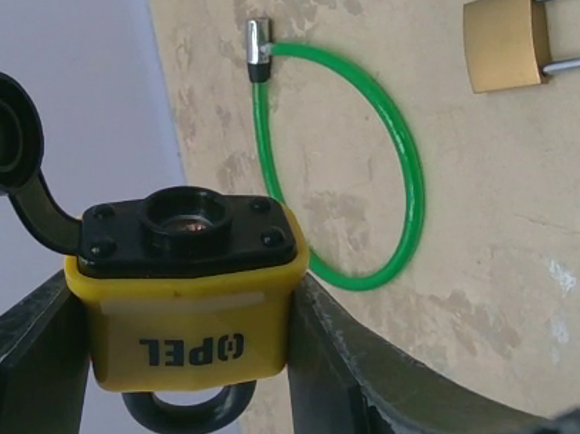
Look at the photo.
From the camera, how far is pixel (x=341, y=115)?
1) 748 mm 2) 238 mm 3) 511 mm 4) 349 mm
3
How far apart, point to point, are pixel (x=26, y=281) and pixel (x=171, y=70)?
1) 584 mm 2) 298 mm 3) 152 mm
2
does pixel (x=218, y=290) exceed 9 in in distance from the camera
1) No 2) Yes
1
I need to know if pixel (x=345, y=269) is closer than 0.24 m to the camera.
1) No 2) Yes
1
